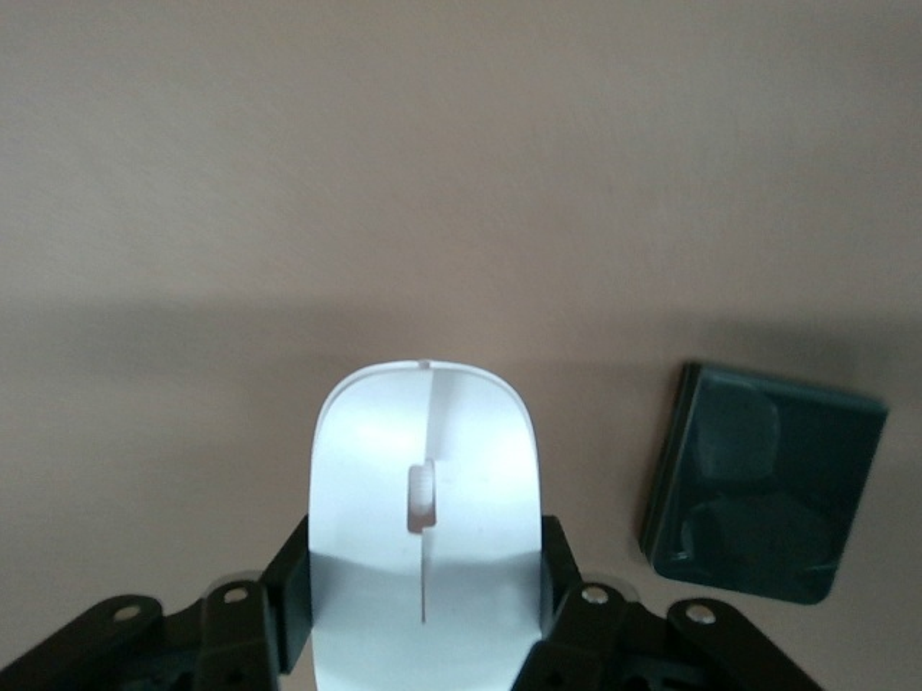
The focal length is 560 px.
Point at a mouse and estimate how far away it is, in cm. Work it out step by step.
Pixel: (424, 503)
Edge pixels: (309, 525), (539, 525)
Size in the image = 539 - 309 = 230 px
Physical size ≈ 5.4 cm
Distance = focal length * physical size / size in the image = 560 * 5.4 / 230 = 13.1 cm
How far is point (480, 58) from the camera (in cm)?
19.9
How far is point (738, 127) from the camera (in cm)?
20.2
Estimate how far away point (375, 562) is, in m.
0.130
